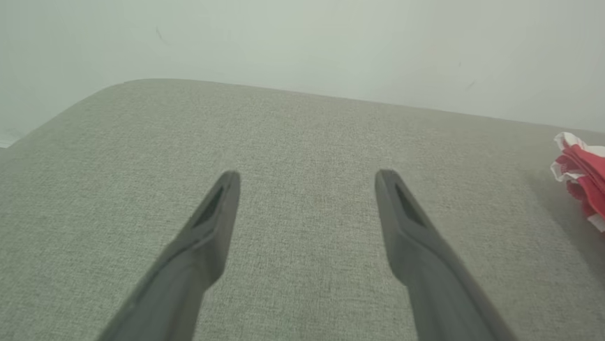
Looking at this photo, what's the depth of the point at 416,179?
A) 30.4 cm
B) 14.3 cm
A
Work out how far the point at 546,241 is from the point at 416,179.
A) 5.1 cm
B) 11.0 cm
B
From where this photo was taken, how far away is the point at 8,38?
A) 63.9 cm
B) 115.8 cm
A
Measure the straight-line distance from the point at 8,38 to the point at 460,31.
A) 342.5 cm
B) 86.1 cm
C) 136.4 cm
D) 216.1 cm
B
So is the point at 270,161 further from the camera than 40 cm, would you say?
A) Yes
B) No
B
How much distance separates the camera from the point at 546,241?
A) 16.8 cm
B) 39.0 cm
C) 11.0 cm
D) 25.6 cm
D
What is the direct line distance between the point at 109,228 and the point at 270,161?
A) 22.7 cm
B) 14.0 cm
B
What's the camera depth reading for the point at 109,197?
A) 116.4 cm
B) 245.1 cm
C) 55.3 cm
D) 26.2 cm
D
